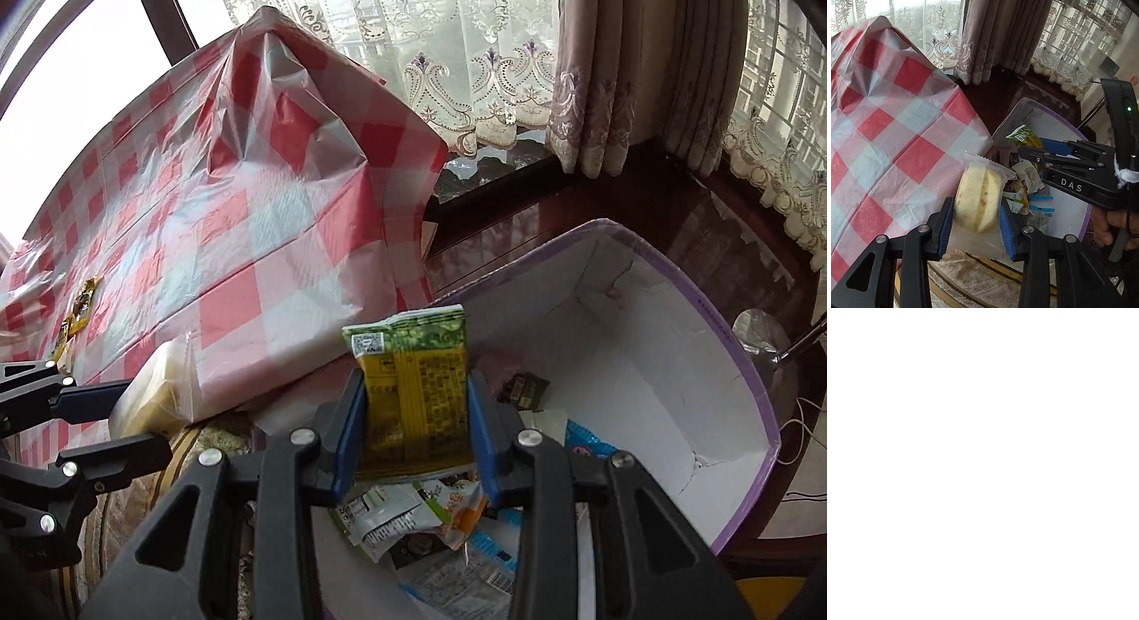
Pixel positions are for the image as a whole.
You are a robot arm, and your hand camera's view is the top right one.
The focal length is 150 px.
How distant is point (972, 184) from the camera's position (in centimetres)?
11.4

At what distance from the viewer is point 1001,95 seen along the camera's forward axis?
4.454 feet

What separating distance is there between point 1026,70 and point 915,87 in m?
1.535

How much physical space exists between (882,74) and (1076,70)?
1.674 meters

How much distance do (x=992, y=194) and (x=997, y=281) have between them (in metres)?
0.083

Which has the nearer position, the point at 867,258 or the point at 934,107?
the point at 867,258

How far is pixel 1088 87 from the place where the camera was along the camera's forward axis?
1.199 m

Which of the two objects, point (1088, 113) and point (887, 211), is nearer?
point (887, 211)

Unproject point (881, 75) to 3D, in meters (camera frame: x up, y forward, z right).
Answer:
(0.150, 0.187, -0.185)

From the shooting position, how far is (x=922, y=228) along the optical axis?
0.071 meters

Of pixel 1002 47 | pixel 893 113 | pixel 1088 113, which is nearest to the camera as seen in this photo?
pixel 893 113

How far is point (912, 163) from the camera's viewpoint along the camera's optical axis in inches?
6.95

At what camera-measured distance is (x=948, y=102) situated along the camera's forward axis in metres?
0.224

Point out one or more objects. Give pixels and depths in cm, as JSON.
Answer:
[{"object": "wrapped cake", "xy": [977, 201], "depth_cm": 10.6}, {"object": "checked tablecloth", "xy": [887, 123], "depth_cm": 19.6}]

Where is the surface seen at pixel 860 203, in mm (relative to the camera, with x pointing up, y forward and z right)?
(-62, 132, -164)

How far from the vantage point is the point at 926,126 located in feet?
0.680

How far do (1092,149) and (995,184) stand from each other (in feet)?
0.470

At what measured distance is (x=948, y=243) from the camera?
97 mm
